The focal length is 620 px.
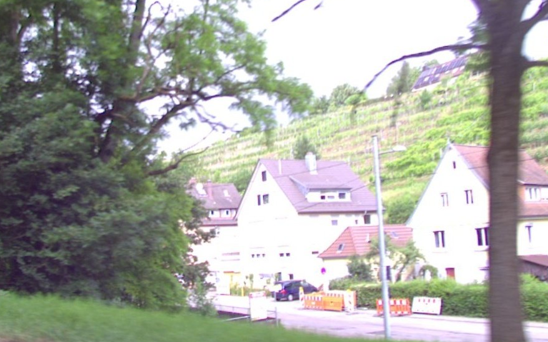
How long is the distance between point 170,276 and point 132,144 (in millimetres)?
3985

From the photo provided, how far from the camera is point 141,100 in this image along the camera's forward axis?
14.6 m

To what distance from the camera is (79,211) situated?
1323 centimetres

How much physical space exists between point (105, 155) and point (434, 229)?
112 feet

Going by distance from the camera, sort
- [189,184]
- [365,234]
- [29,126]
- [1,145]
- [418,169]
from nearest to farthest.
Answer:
1. [1,145]
2. [29,126]
3. [189,184]
4. [365,234]
5. [418,169]

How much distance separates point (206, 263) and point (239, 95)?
638 inches

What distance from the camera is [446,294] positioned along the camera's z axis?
126 ft

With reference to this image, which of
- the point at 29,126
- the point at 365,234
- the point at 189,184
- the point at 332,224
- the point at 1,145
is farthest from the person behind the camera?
the point at 332,224

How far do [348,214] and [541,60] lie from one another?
5568 cm

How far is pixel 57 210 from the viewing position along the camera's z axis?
549 inches

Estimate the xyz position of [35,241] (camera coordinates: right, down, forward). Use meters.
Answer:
(-6.25, 1.77, 15.65)

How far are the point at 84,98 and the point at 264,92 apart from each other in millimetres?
6566

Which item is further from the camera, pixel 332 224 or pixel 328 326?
pixel 332 224

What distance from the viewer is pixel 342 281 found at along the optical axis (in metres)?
47.4

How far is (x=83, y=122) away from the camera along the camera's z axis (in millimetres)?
14219

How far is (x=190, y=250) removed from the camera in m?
20.7

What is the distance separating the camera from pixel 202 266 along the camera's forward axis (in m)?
33.9

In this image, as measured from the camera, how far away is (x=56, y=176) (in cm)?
1297

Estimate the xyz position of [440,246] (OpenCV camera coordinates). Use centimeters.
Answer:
(1268, 579, 4990)

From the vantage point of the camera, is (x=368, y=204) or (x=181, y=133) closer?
(x=181, y=133)

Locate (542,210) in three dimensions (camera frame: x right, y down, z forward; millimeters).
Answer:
(18078, 2736, 45251)

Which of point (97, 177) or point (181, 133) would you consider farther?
point (181, 133)

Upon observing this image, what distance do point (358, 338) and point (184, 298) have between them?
14.7 meters
